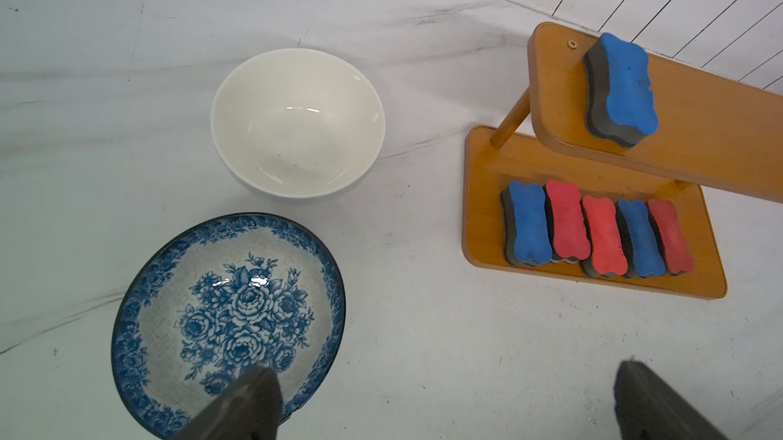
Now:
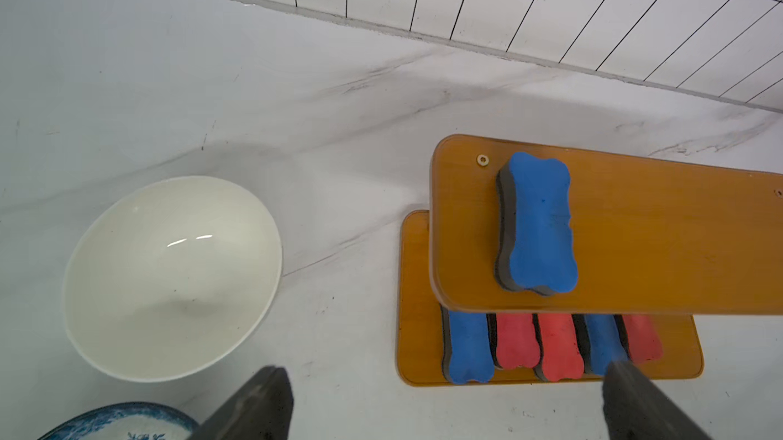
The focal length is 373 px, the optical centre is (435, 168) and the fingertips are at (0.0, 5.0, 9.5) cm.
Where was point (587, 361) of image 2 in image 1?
[630, 263]
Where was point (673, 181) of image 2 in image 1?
[724, 91]
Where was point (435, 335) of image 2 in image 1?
[497, 226]
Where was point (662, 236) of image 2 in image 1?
[716, 126]
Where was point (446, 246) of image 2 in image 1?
[548, 98]
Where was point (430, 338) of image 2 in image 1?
[493, 228]
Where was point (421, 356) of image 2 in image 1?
[486, 240]
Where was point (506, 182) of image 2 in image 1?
[594, 57]
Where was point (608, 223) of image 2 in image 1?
[673, 108]
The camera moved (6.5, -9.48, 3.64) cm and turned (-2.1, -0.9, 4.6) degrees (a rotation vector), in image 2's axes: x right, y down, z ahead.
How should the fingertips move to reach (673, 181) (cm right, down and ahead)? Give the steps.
Match in image 1: (724, 91)
Lens distortion: small
Without the rotation = (724, 91) rotated by (2.1, 0.9, -4.6) degrees = (728, 52)
Disparity in y = 52 − 181 = -129 px
Pixels from centre = 52 − 168 = -116 px
Depth = (focal length × move down − pixels from centre × move ahead) ÷ disparity = (373 × (-9.48) − (-116) × 3.64) ÷ (-129) = (-3536.04 − (-422.24)) ÷ (-129) = -3113.8 ÷ (-129) = 24.1 cm
Right of the camera = (x − centre x) × depth ÷ focal length = (673 − 435) × 24.1 ÷ 373 = 15.4 cm
Down from the camera = (y − centre y) × depth ÷ focal length = (181 − 168) × 24.1 ÷ 373 = 0.8 cm
Offset = (right, down, depth) − fingertips = (15.4, 0.8, 24.1) − (0.0, 5.0, 9.5) = (15.4, -4.2, 14.6) cm
Would closing now pinch that exact spot? no
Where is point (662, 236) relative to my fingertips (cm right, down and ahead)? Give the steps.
Match in image 1: (716, 126)
Lens distortion: small
Without the rotation = (716, 126) rotated by (2.1, 0.9, -4.6) degrees = (722, 88)
Disparity in y = 88 − 236 = -148 px
Pixels from centre = 88 − 168 = -80 px
Depth = (focal length × move down − pixels from centre × move ahead) ÷ disparity = (373 × (-9.48) − (-80) × 3.64) ÷ (-148) = (-3536.04 − (-291.2)) ÷ (-148) = -3244.84 ÷ (-148) = 21.9 cm
Right of the camera ≈ 13.3 cm
Down from the camera ≈ 3.8 cm
Offset = (right, down, depth) − fingertips = (13.3, 3.8, 21.9) − (0.0, 5.0, 9.5) = (13.3, -1.2, 12.4) cm
Would closing now pinch that exact spot? no
